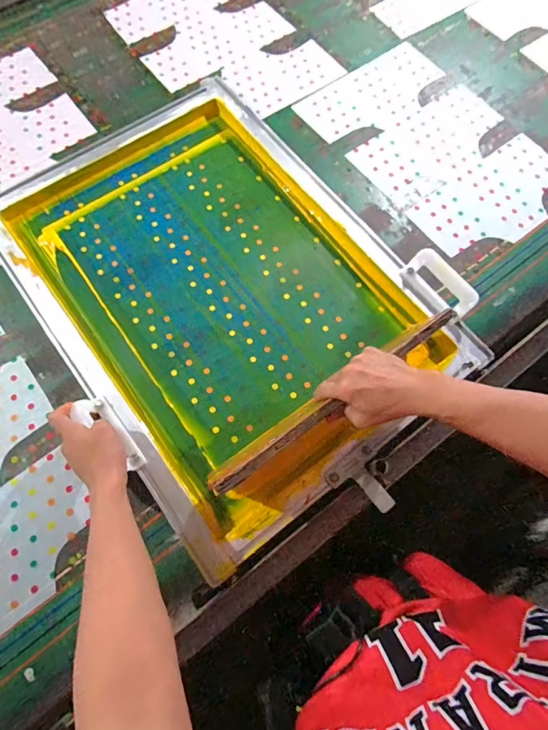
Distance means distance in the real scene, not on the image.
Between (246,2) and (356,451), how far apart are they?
1.05m

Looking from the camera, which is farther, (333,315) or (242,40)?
(242,40)

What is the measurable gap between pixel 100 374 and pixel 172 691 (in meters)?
0.42

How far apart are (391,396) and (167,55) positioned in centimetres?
89.5

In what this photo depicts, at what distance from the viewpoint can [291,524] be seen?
53.8 centimetres

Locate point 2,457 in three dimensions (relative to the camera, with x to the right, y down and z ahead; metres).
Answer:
(-0.397, 0.136, 0.566)

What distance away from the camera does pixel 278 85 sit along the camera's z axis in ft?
2.77

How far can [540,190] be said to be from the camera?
759 mm

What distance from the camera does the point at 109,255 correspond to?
2.260 ft

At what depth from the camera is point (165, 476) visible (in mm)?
541

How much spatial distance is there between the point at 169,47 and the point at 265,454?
3.049 feet

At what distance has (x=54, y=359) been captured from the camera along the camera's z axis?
2.043 ft

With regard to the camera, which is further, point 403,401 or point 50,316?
point 50,316

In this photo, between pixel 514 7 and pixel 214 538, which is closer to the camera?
pixel 214 538

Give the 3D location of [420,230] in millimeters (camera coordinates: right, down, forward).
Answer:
(264, -242, 727)

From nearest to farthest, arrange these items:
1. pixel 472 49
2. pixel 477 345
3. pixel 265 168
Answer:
pixel 477 345 < pixel 265 168 < pixel 472 49

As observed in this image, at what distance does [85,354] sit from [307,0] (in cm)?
96.8

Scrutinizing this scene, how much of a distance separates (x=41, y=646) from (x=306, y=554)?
35.9cm

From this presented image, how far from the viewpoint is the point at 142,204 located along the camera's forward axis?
0.73 meters

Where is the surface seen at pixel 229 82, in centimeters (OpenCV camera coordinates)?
(-9.4, -58.6, 84.0)

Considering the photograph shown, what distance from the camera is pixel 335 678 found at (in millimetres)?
391

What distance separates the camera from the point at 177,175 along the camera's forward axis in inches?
29.76

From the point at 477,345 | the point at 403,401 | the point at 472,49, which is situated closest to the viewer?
the point at 403,401
